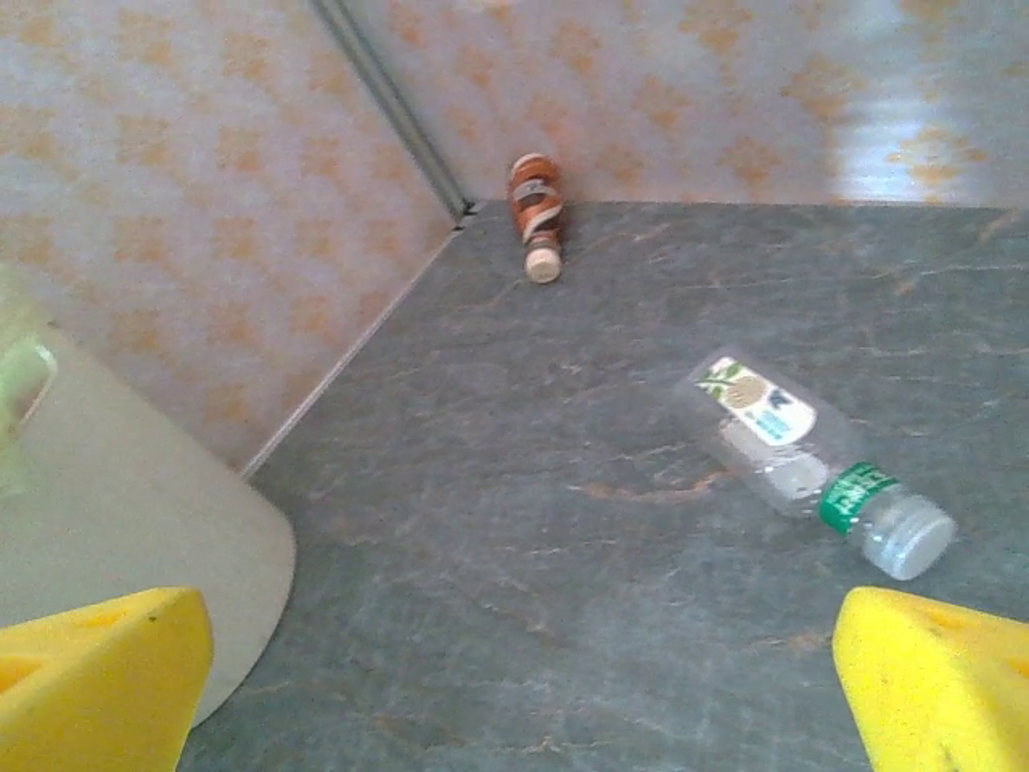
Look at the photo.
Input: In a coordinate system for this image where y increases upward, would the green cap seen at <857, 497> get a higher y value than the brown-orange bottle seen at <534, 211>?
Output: no
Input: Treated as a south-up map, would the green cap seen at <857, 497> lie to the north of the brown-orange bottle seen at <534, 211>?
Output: yes
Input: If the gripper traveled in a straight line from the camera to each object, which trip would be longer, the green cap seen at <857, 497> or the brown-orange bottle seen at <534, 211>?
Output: the brown-orange bottle
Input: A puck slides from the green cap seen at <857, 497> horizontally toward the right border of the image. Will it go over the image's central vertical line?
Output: no
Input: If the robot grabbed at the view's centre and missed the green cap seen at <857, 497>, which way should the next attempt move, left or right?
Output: right
